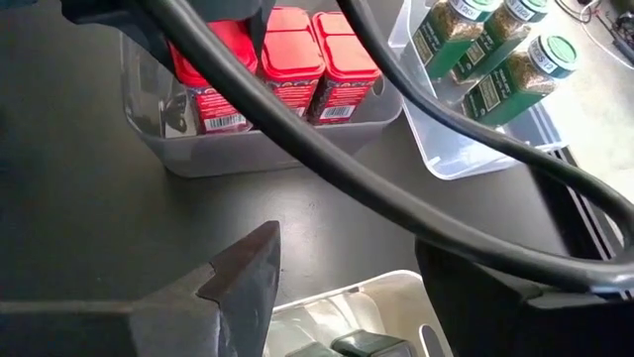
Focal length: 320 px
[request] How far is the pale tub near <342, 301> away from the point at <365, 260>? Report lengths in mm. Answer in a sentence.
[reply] The pale tub near <342, 301> and the point at <365, 260> sit about 43mm from each other.
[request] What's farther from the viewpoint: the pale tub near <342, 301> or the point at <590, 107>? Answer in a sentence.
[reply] Of the pale tub near <342, 301> and the point at <590, 107>, the more remote from the camera is the point at <590, 107>.
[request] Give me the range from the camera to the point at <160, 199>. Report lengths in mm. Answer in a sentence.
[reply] The z-distance from the camera to the point at <160, 199> is 269mm.
